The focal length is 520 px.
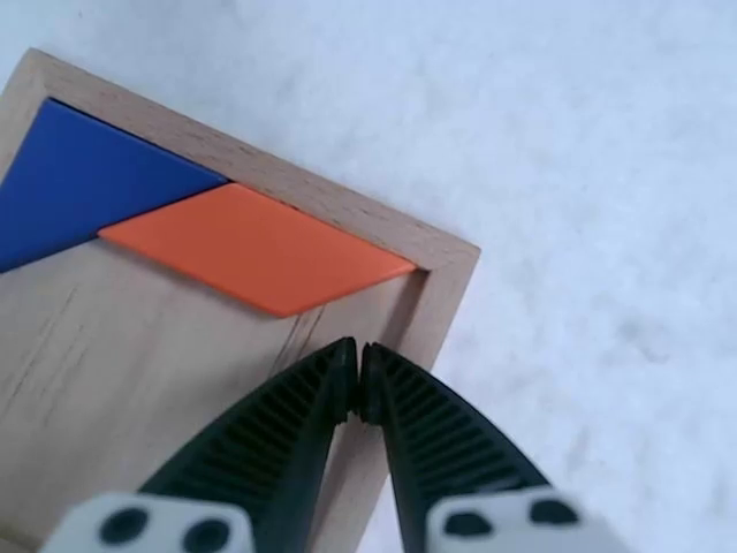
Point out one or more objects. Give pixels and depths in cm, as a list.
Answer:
- wooden tray (443, 247): 12.5 cm
- dark blue triangle (81, 183): 12.2 cm
- orange parallelogram (253, 247): 12.3 cm

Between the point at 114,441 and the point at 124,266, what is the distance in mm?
42

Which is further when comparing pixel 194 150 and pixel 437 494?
pixel 194 150

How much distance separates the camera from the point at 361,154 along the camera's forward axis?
0.133 m

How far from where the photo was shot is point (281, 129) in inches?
5.24

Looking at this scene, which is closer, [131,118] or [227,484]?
[227,484]

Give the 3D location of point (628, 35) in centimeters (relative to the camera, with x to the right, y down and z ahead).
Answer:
(6.6, -6.4, 13.9)

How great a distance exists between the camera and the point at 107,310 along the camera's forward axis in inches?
4.98

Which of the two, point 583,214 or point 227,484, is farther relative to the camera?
point 583,214

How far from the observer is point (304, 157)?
133 mm

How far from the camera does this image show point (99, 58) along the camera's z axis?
132 millimetres

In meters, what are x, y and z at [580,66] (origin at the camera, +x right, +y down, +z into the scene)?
(0.053, -0.056, 0.138)

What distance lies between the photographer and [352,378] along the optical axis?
12.0 cm

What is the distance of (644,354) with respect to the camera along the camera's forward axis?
133 millimetres

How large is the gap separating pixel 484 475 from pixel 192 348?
0.077 metres

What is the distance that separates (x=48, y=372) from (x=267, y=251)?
6.0 centimetres

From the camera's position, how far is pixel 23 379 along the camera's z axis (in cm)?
12.4

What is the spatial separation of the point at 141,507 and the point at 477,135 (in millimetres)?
110
